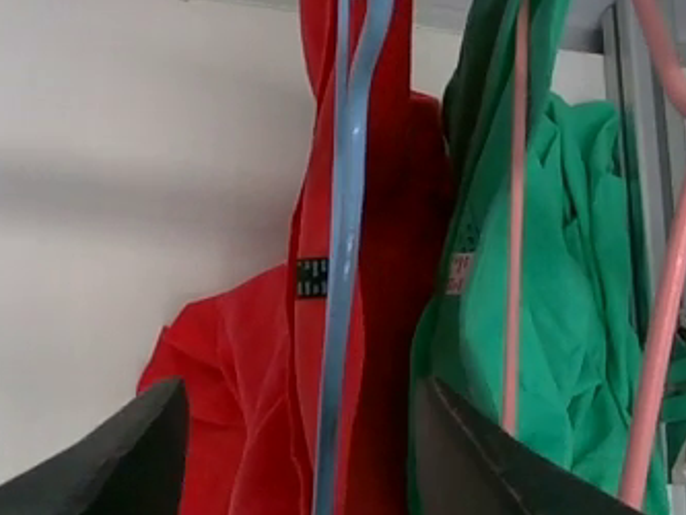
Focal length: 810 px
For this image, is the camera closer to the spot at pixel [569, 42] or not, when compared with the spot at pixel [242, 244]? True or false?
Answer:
False.
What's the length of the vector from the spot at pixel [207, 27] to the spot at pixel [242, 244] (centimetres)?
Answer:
17.1 centimeters.
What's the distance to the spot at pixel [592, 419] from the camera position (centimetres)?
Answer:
52.8 centimeters.
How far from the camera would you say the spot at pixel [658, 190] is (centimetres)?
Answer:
58.5 centimeters.
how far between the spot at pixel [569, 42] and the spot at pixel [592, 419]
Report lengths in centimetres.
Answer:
31.0 centimeters.
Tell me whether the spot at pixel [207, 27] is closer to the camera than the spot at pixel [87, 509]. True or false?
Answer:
False.
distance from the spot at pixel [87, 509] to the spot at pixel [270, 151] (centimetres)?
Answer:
51.1 centimeters.
